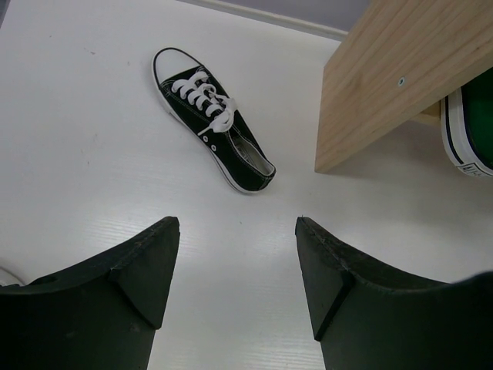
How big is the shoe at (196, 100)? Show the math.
True size ≈ 24.7 cm
Opposite edges: (156, 54), (268, 183)
Size in pixels = √((268 − 156)² + (183 − 54)²) = 171 px
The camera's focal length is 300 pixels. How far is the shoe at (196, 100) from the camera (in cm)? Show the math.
Depth = focal length × true size ÷ size in pixels = 300 × 24.7 ÷ 171 = 43.3 cm
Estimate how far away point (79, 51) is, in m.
0.450
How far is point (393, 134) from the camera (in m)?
0.529
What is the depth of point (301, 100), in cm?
50.8
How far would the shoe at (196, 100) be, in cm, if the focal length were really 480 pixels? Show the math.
Depth = focal length × true size ÷ size in pixels = 480 × 24.7 ÷ 171 = 69.3 cm
